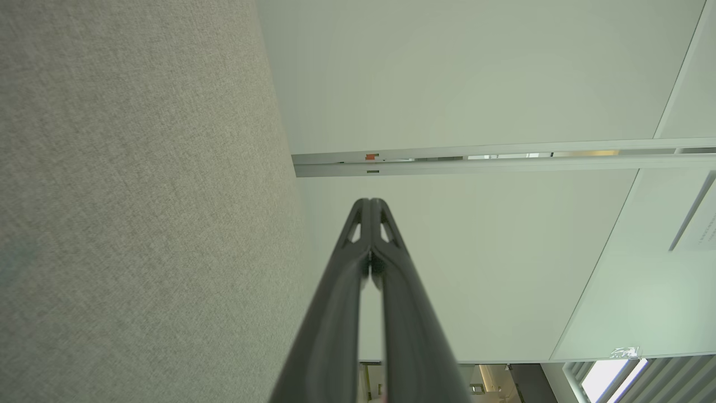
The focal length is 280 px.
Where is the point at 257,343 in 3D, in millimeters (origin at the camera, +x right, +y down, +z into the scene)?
(-110, 166, 291)

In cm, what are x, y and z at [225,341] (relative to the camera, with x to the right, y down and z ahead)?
(-11.9, 13.4, 23.7)

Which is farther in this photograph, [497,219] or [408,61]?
[497,219]

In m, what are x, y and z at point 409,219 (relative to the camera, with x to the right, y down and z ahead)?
(0.162, 0.090, 0.859)

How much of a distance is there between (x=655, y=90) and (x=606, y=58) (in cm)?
16.9

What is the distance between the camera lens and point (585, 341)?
1.07 meters

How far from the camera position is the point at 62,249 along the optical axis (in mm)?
122

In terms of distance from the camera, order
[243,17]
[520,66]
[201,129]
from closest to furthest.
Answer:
[201,129], [243,17], [520,66]

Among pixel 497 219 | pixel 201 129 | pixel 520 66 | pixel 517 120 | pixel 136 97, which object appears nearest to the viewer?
pixel 136 97

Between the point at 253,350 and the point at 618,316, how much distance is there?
1.36 metres

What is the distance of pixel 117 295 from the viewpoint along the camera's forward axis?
5.77 inches

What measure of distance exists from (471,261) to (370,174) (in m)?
0.48

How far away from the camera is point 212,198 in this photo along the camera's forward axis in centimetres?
22.6

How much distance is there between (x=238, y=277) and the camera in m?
0.26

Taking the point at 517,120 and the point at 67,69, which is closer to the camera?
the point at 67,69

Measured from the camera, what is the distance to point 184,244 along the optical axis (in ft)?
0.64

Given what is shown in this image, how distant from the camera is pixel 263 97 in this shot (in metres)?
0.34

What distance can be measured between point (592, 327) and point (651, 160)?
2.335 ft

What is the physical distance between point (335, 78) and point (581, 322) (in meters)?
1.27

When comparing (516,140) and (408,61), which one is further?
(516,140)

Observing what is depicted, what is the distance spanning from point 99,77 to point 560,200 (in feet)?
3.25

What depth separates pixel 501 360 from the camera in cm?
116.3

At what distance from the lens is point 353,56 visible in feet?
2.11
